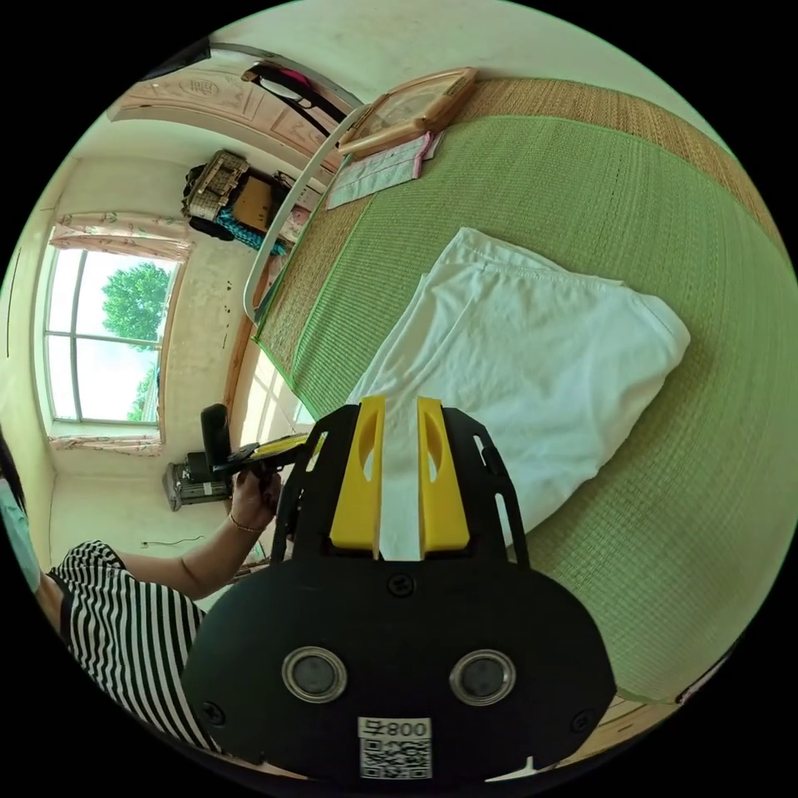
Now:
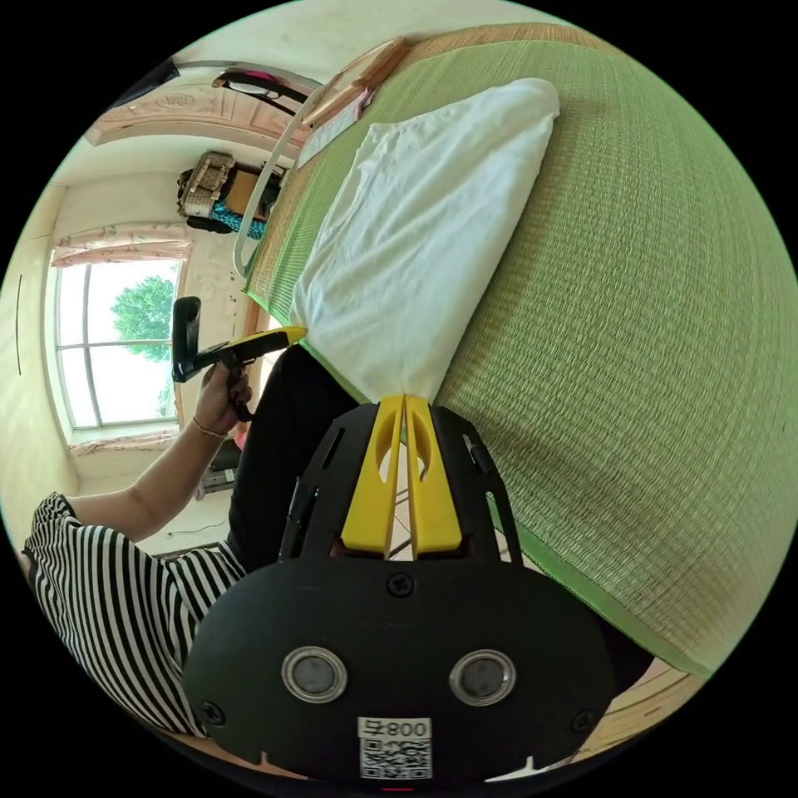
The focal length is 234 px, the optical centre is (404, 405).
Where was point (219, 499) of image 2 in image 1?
[197, 513]
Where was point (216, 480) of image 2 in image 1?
[194, 493]
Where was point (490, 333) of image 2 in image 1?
[545, 550]
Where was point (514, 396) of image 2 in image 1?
hidden
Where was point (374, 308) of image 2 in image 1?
hidden
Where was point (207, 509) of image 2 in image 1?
[185, 522]
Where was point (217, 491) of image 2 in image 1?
[194, 504]
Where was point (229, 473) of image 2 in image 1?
[207, 486]
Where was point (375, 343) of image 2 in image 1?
hidden
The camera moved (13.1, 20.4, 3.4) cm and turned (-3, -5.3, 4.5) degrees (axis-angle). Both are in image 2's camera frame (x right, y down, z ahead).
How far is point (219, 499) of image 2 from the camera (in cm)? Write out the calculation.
Same point in image 1: (197, 513)
Lens distortion: too large to triangulate
Depth by eye ~ 263.0 cm
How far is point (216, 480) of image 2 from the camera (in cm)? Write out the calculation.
Same point in image 1: (194, 493)
Lens distortion: too large to triangulate
Depth by eye ~ 261.8 cm
